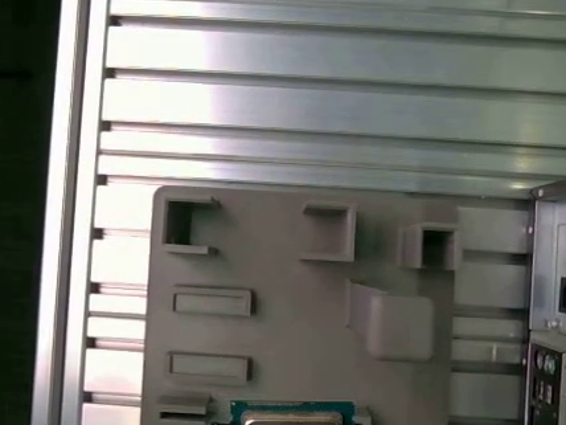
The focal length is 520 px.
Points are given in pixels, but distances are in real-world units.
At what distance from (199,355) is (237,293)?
0.052 m

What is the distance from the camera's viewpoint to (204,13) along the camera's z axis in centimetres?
39.4

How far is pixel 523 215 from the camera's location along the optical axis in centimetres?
38.3

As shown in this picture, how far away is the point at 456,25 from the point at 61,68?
0.964ft

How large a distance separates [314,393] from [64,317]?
192 millimetres

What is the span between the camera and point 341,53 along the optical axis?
392mm

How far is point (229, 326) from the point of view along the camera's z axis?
367 millimetres

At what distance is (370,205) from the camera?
1.237ft

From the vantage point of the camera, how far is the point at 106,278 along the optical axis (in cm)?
37.7

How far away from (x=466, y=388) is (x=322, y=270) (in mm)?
135

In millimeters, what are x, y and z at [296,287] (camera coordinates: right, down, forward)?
(10, 54, 370)

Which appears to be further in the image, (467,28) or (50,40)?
(50,40)

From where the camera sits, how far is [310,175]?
385 millimetres

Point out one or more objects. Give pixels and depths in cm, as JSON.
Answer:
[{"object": "ribbed metal table", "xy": [373, 47], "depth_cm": 39.2}, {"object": "grey slotted fixture plate", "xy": [291, 313], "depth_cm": 36.8}]

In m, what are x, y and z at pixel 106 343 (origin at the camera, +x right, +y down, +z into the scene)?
(-0.129, 0.096, 0.374)

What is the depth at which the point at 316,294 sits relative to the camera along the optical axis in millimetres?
370

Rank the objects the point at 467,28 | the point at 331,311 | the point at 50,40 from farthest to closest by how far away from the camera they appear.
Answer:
the point at 50,40
the point at 467,28
the point at 331,311

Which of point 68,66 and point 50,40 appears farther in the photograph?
point 50,40
